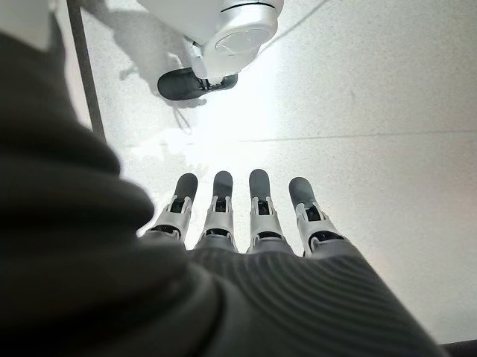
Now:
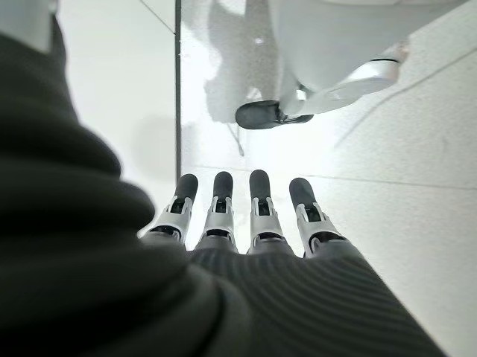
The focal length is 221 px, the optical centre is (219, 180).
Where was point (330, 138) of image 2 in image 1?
[255, 102]
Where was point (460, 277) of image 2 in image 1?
[376, 210]
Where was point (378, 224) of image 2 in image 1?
[305, 177]
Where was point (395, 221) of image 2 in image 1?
[319, 172]
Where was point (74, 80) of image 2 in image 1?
out of view
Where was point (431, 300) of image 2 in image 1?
[355, 234]
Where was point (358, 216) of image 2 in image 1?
[289, 172]
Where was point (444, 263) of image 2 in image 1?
[362, 201]
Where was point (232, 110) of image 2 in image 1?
[153, 81]
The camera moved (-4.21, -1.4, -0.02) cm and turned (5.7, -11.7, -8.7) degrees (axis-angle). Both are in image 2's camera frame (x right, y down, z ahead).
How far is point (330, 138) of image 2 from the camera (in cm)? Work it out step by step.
Same point in image 1: (255, 102)
Lens distortion: small
Without the rotation = (255, 102) rotated by (-5.7, 11.7, 8.7) degrees = (312, 132)
Disparity in x = 312 - 330 = -18 px
Pixels from centre = 312 - 219 = 93 px
Depth = (focal length * move right - pixels from centre * move ahead) / disparity = (221 * (-4.21) - 93 * (-0.02)) / (-18) = (-930.41 - (-1.86)) / (-18) = -928.55 / (-18) = 51.6 cm
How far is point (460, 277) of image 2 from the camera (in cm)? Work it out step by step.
Same point in image 1: (376, 210)
Lens distortion: too large to triangulate
Depth by eye ~ 53.8 cm
